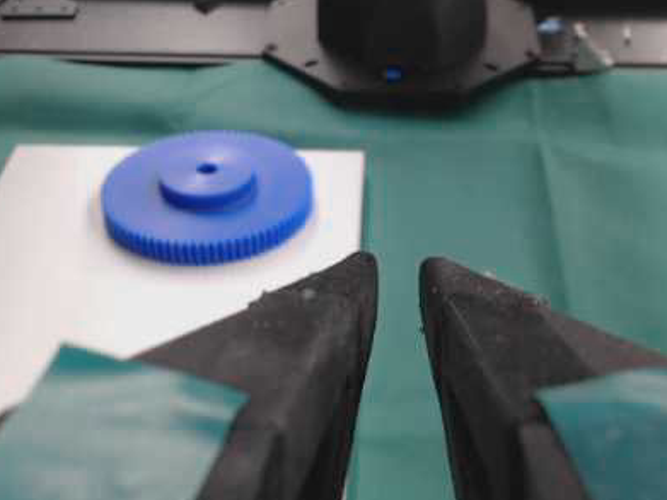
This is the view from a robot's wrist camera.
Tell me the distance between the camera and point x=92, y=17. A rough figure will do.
914 mm
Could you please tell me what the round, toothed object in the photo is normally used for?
It is normally used to pass turning motion from one part of a machine to another.
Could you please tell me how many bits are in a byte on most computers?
Eight bits
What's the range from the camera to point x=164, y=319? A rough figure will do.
567 mm
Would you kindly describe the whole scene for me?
A blue gear with a raised center rests on a white, flat surface, which sits on a green covering. Two dark, pointed gripper fingers with teal tape reach in from the bottom of the view. At the back, a dark base with a small blue spot stands by a dark rail.
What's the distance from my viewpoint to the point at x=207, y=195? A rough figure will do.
613 mm
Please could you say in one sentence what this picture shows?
The picture shows a robot gripper's two dark fingers in front of a blue gear lying on a white surface over a green covering.
